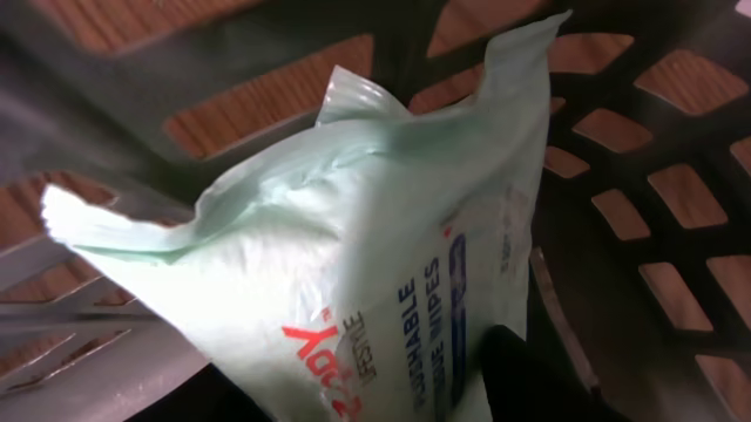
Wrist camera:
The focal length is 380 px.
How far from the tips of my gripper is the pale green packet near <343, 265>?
0.039m
